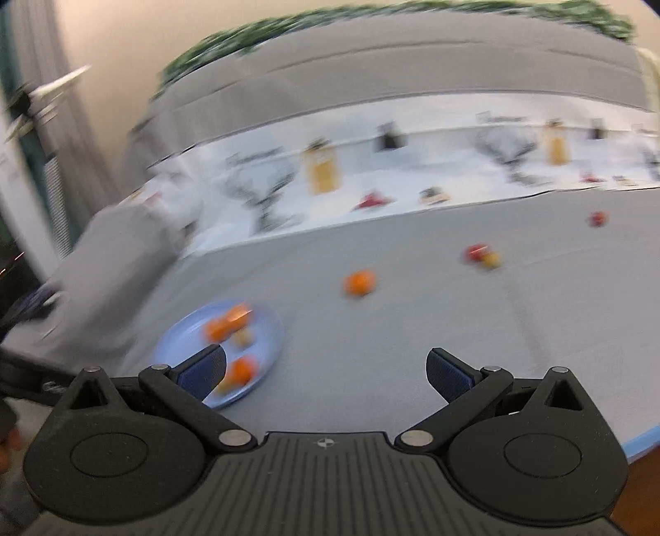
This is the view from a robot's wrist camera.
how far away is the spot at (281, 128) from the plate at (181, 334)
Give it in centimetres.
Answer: 50.5cm
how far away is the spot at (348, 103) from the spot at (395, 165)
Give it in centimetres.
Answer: 18.1cm
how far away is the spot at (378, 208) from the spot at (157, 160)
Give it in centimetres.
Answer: 61.0cm
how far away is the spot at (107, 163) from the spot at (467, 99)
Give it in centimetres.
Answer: 122.6cm
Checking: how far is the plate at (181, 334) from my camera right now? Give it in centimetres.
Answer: 45.0cm
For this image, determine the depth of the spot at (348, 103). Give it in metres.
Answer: 0.618m
